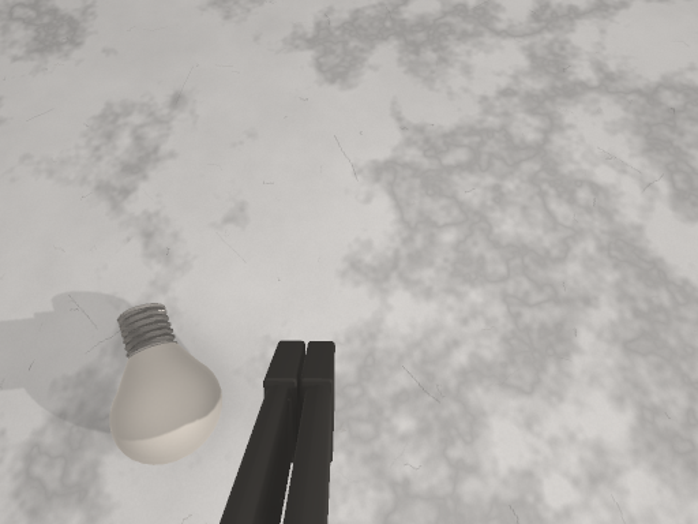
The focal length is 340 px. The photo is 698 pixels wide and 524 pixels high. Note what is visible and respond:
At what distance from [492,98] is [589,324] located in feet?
0.40

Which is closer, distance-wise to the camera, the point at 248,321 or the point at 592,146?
the point at 248,321

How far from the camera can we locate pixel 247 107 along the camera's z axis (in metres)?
0.18

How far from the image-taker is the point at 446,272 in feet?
0.49

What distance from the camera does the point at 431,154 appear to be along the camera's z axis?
0.17 metres

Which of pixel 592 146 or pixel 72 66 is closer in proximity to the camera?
pixel 592 146

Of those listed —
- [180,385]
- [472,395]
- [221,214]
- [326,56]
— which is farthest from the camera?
[326,56]

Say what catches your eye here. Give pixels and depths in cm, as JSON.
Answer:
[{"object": "bulb", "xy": [161, 392], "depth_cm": 10.7}]

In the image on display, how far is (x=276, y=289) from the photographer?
150 mm

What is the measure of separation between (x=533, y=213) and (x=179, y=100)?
0.19 m

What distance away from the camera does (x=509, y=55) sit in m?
0.19

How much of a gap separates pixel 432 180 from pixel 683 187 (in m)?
0.12

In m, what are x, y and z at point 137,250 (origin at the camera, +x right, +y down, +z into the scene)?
(-0.100, -0.005, 0.159)

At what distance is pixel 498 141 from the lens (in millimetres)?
170

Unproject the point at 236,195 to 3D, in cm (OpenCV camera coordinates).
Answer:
(-5.5, -3.3, 16.6)

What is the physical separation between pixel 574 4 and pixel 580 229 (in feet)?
0.48

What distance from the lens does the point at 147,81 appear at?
0.628 feet

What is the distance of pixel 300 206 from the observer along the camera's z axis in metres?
0.16
